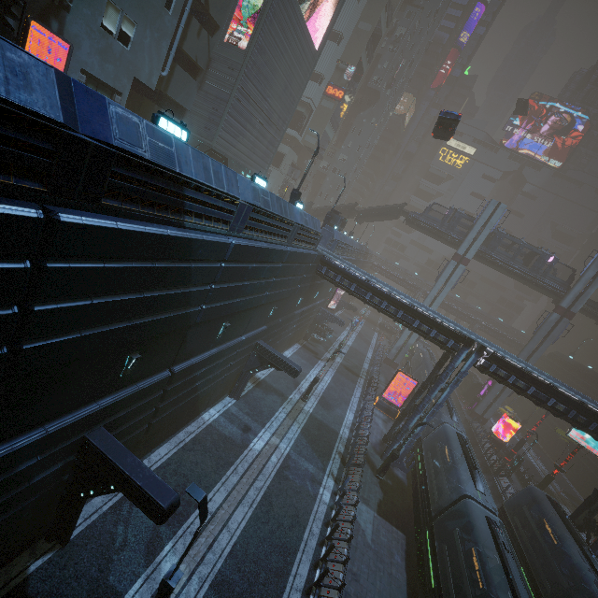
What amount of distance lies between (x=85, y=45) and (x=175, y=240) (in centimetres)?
1424

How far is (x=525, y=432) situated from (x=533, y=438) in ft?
4.39

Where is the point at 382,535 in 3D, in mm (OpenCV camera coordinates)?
(4912, 13913, 17562)

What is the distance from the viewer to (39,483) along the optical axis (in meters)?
8.71

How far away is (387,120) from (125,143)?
252 feet

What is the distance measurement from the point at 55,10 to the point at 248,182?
39.0ft

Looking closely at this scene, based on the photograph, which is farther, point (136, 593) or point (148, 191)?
point (136, 593)

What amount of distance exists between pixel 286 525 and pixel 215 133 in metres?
25.9

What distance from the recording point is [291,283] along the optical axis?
20516 mm

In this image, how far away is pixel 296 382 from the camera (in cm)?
2844

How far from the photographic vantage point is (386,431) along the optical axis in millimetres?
28453

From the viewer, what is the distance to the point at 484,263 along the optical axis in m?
44.5

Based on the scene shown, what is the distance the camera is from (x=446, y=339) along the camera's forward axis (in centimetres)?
2161

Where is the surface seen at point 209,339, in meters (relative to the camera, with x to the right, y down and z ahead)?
(-4.24, 1.93, 14.21)

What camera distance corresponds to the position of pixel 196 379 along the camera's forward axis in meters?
14.9

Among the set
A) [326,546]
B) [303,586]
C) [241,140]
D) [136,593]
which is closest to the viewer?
[136,593]

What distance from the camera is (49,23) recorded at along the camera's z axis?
42.8ft

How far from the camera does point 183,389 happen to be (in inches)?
556

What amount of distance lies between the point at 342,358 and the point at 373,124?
52232 millimetres

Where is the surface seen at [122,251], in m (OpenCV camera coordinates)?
(-4.04, -1.08, 6.86)

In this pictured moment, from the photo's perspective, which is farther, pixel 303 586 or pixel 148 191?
pixel 303 586

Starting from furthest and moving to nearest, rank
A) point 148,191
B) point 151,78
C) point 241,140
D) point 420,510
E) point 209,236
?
point 241,140 → point 420,510 → point 151,78 → point 209,236 → point 148,191

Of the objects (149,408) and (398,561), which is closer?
(149,408)
